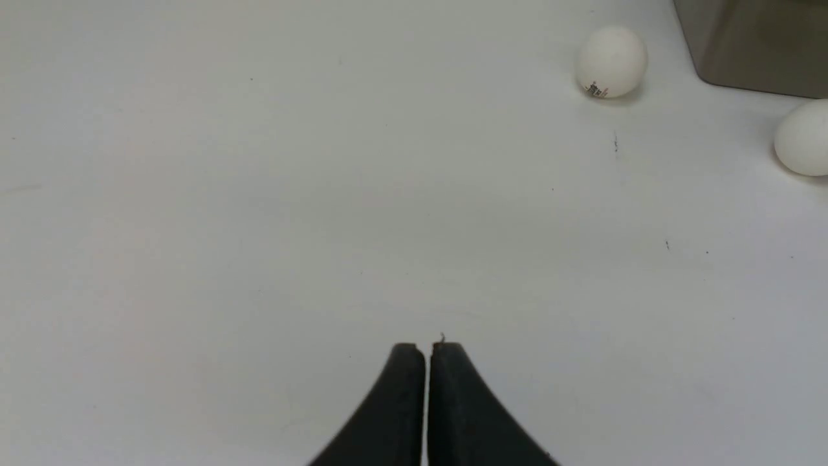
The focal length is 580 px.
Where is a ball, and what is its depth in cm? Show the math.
Location: (610, 65)
Edge pixels: (576, 61), (647, 61)
Size in the image = 647 - 576 = 71 px
Actual size: about 3.9 cm
Distance from the camera = focal length * actual size / size in the image = 580 * 3.9 / 71 = 31.9 cm
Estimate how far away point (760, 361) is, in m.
0.249
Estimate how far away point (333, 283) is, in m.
0.253
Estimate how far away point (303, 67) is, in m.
0.343
